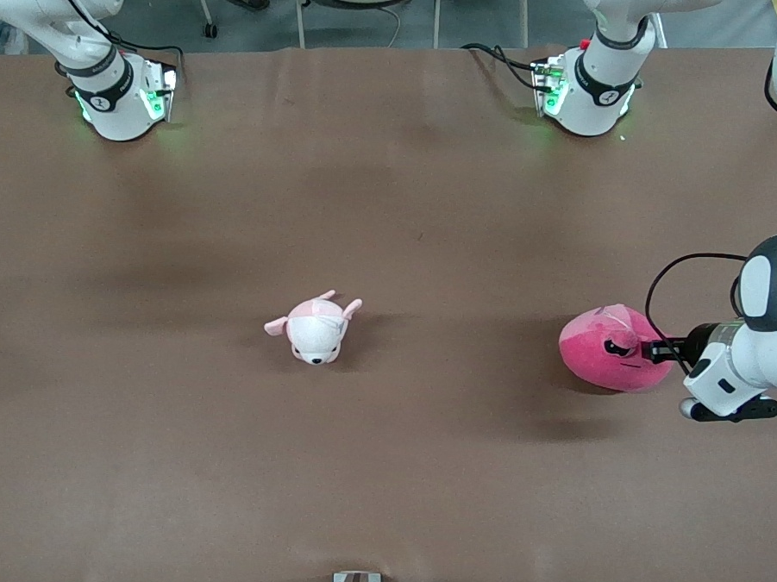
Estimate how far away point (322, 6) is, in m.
2.517
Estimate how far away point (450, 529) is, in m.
0.987
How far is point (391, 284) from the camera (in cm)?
115.8
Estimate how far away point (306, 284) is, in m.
1.163
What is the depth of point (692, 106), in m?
1.306
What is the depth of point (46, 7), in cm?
96.0
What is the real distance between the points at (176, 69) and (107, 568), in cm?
107.9
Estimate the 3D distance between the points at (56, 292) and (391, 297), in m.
0.685
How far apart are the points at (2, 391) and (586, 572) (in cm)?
111.6
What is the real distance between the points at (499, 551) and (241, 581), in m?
0.444
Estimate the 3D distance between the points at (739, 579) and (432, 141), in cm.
100.7
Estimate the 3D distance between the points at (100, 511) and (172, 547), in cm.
14.8
